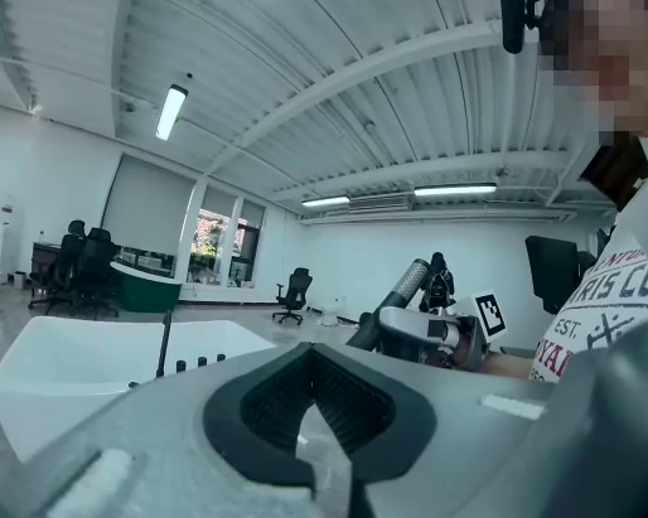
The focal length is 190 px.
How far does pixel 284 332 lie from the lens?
314.3cm

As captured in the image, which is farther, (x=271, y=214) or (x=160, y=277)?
(x=271, y=214)

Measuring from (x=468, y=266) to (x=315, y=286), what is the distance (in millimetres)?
3552

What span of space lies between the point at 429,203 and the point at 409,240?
0.92 metres

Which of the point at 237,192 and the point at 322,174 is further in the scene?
the point at 237,192

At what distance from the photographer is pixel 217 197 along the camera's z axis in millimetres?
3632

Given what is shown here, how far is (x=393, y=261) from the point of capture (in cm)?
401.8

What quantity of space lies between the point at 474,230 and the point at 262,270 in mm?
4774

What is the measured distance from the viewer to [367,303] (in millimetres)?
4207

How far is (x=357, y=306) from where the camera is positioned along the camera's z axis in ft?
14.21

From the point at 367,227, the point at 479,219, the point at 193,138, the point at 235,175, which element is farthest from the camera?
the point at 367,227

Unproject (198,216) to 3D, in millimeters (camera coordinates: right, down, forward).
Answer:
(-2551, -871, 3326)

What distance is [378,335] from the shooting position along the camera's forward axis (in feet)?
0.70

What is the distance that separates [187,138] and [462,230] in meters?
5.18

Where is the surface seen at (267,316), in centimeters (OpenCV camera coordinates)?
(-118.1, 125.0, 384.0)

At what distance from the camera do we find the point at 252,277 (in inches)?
178.74

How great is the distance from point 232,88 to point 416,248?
159.23 inches

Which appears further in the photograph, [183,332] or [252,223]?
[252,223]

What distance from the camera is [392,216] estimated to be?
12.422ft

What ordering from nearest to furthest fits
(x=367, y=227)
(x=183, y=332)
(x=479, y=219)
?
(x=183, y=332) < (x=479, y=219) < (x=367, y=227)

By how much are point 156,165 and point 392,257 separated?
16.734 feet

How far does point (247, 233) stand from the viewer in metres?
4.42

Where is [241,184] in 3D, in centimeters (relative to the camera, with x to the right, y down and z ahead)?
(-182.0, -166.1, 378.7)
